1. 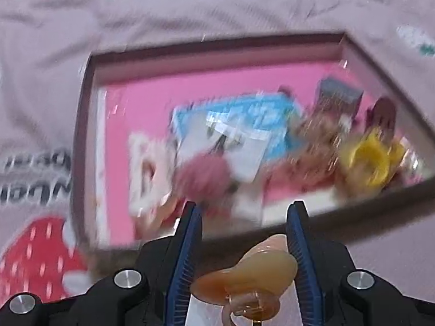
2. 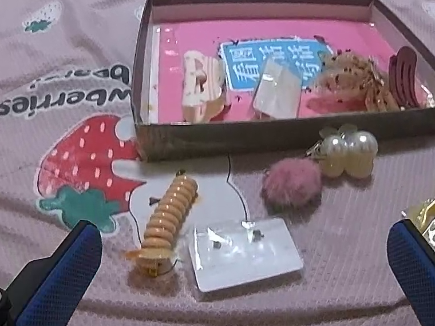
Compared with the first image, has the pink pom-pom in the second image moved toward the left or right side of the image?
Right.
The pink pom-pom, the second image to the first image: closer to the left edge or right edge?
Left edge.
